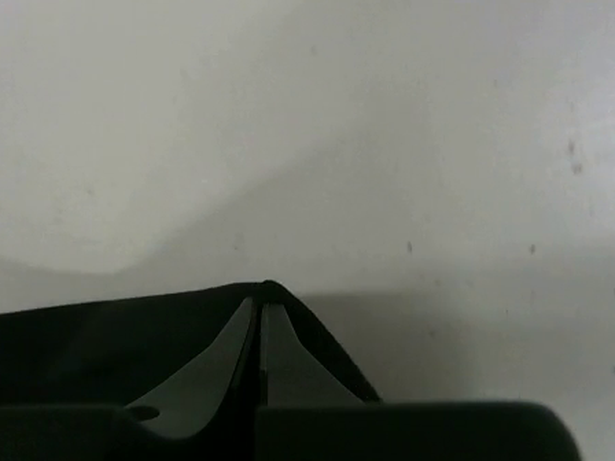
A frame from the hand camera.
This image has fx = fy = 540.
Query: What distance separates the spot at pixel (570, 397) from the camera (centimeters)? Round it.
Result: About 22 centimeters
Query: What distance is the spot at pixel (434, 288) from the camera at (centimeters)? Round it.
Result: About 24 centimeters
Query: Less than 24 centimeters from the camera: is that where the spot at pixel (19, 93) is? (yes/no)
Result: No
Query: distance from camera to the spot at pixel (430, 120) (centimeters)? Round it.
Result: About 24 centimeters
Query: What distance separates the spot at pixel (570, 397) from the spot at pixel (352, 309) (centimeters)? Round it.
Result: About 10 centimeters
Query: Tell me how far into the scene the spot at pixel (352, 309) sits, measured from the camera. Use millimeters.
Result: About 265 millimeters
